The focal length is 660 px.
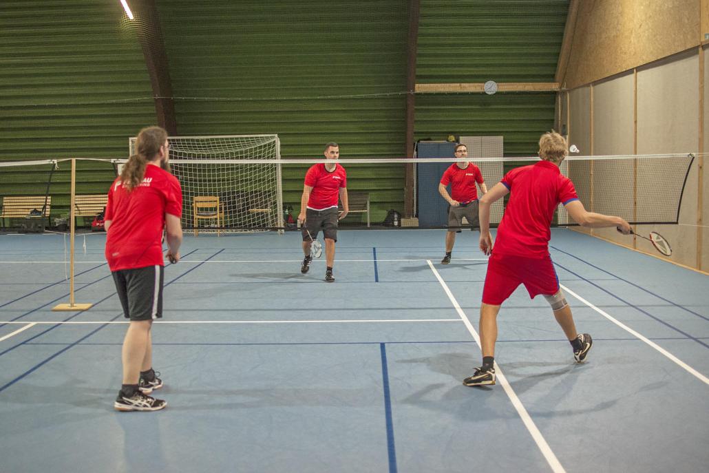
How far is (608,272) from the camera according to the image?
994 cm

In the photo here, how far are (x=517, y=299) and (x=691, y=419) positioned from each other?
12.6 ft

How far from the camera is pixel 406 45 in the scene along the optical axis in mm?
16906

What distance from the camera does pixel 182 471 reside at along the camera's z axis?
11.6ft

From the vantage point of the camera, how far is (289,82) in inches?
688

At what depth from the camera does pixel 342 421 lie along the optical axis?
4.25 meters

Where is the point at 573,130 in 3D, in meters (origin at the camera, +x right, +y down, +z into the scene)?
(5.48, -2.66, 16.50)

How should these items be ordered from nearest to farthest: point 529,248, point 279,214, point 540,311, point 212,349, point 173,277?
point 529,248 < point 212,349 < point 540,311 < point 173,277 < point 279,214

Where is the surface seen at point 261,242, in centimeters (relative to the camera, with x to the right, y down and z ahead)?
(-211, 12, 1490)

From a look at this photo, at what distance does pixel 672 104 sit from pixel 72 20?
45.8ft

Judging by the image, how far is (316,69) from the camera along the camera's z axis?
1734 centimetres

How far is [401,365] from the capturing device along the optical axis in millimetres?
5422

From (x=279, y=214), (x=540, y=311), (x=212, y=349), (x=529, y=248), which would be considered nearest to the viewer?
(x=529, y=248)

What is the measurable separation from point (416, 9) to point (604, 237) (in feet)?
21.9

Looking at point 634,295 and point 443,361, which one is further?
point 634,295

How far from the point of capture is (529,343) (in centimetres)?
603

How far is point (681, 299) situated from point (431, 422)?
5127 millimetres

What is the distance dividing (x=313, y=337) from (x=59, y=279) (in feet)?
17.6

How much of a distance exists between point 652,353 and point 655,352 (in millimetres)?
62

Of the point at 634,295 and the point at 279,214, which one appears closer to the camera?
the point at 634,295

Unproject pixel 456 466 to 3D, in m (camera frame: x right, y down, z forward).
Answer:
(0.56, 1.25, 3.59)

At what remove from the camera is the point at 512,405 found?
14.7 feet

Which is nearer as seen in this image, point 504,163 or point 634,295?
point 634,295
